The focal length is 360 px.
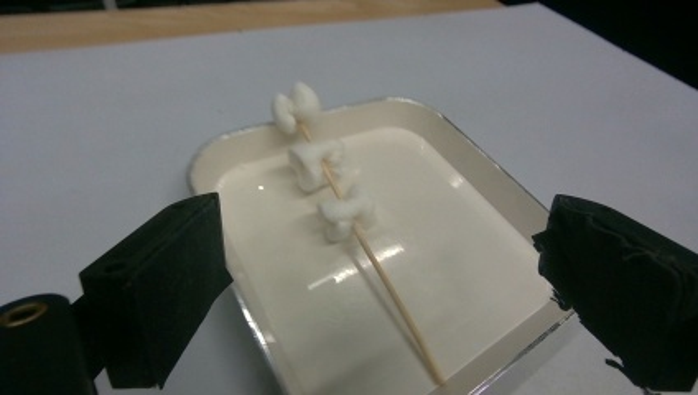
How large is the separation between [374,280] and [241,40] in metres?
0.221

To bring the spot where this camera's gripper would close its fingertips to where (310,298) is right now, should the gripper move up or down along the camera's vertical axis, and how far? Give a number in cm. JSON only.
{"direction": "down", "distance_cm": 3.4}

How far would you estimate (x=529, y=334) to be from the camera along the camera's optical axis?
0.501 ft

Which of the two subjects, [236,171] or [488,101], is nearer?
[236,171]

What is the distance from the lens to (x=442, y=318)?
151mm

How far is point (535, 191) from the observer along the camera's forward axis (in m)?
0.219

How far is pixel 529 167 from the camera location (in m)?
0.233

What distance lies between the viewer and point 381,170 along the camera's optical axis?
20.5 cm

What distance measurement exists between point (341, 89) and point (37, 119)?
178mm

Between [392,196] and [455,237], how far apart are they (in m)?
0.039

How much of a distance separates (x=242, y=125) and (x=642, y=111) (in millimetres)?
342

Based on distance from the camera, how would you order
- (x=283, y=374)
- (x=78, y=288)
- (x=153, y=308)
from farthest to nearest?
(x=78, y=288) > (x=283, y=374) > (x=153, y=308)

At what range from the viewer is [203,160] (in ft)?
0.550

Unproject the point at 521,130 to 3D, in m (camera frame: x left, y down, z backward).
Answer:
(-0.125, -0.049, -0.259)

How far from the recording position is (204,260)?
82 mm

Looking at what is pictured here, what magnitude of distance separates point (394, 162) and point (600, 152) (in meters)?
0.164

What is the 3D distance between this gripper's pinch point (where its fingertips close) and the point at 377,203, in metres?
0.075

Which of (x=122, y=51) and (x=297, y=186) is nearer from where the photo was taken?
(x=297, y=186)

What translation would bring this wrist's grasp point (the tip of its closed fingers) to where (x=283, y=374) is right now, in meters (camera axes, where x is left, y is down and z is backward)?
(0.031, 0.049, -0.001)

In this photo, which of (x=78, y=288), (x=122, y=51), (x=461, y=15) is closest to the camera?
(x=78, y=288)

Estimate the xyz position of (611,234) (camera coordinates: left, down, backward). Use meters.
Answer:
(-0.050, 0.007, -0.067)

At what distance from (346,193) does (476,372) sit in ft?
0.324

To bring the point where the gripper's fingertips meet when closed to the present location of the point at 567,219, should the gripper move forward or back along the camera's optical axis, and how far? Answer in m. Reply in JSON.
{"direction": "back", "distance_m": 0.036}

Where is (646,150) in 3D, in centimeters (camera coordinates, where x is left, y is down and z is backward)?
(-22.8, -3.7, -27.2)

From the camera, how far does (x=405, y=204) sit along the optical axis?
0.626ft

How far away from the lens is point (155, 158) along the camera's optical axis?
0.185 metres

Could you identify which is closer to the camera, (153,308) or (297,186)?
(153,308)
